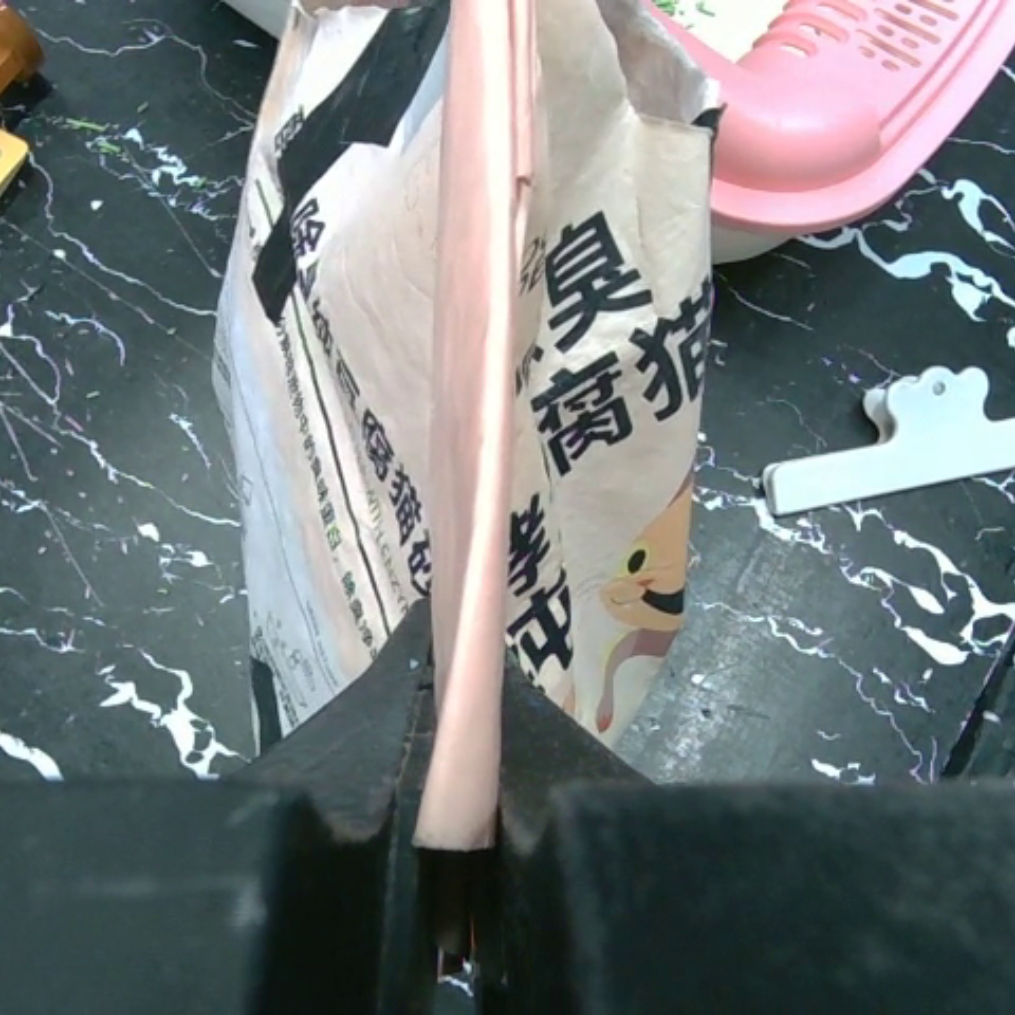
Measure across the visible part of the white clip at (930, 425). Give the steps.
True size ≈ 4.4 cm
Endpoints: (920, 374), (941, 480)
Apparent size = √((941 − 920)² + (480 − 374)²) = 108 px
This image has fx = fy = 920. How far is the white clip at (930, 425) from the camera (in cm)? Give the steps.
Distance from the camera = focal length × true size / apparent size = 920 × 4.4 / 108 = 37.5 cm
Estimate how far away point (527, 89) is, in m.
0.09
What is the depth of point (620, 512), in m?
0.22
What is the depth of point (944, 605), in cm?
36.3
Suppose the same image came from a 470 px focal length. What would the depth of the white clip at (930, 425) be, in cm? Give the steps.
Distance from the camera = focal length × true size / apparent size = 470 × 4.4 / 108 = 19.1 cm
